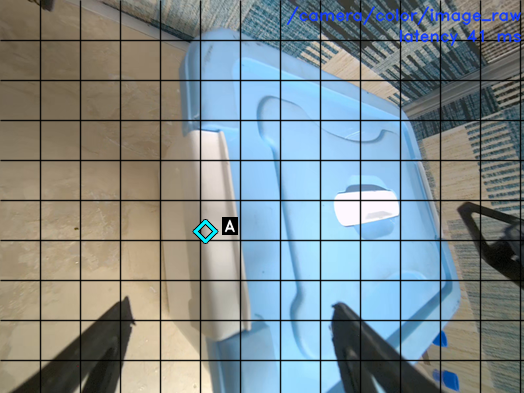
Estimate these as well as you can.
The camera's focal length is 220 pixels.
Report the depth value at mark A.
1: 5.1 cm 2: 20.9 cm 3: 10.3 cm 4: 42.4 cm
3: 10.3 cm
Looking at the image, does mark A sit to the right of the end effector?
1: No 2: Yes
1: No
